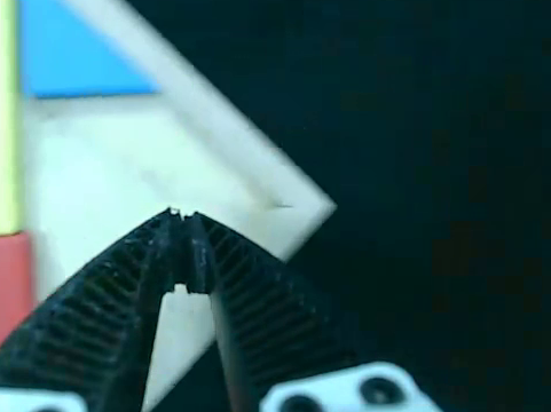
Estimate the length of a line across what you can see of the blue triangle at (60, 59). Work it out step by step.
Actual size ≈ 2.5 cm
Endpoints: (29, 93), (92, 27)
Size in pixels = sqrt((92 - 29)^2 + (93 - 27)^2) = 91 px
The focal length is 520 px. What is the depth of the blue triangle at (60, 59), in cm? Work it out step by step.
Depth = focal length * actual size / size in pixels = 520 * 2.5 / 91 = 14.3 cm
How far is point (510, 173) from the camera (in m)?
0.17
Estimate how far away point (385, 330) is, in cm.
16.3
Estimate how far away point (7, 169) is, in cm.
14.3
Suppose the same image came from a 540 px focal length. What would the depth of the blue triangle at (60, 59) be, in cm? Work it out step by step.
Depth = focal length * actual size / size in pixels = 540 * 2.5 / 91 = 14.8 cm
